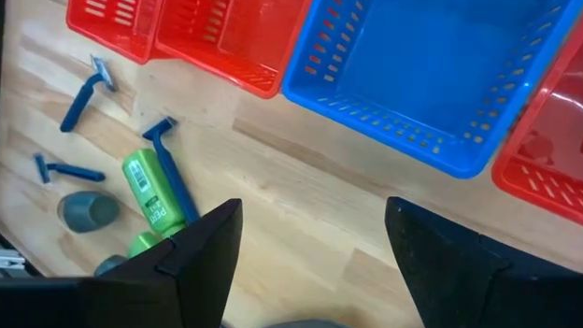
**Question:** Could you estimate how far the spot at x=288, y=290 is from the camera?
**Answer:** 10.2 in.

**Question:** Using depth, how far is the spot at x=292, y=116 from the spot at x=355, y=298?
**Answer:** 5.9 in.

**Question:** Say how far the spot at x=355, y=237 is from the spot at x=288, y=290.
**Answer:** 3.1 in.

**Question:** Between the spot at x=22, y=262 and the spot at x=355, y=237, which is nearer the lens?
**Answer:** The spot at x=355, y=237.

